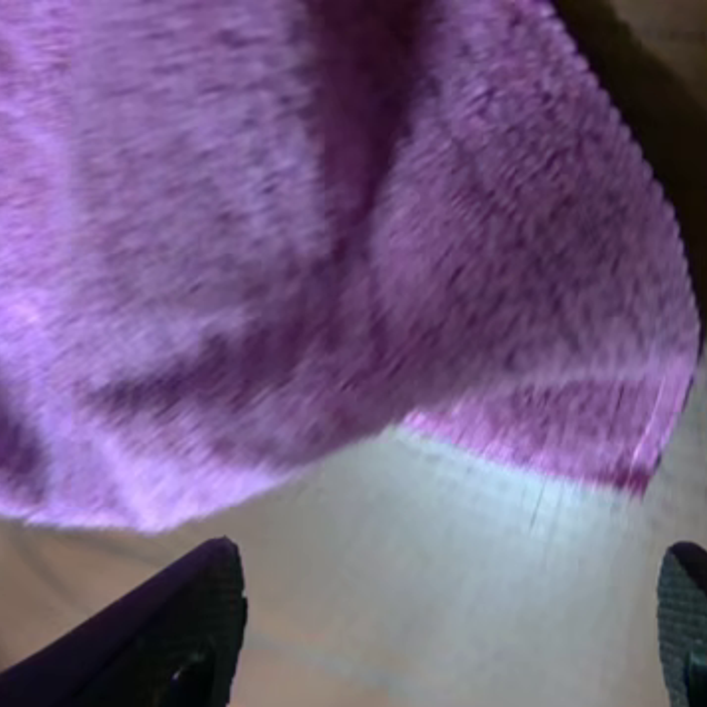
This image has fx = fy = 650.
What direction, left or right, puts the gripper in line with the cloth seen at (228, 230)?
Left.
From the wrist camera's point of view, how high or low is the cloth relative to the gripper's aim? Answer in cm.
4.4 cm up.
What is the depth value of the cloth? Answer in cm.
11.1 cm.
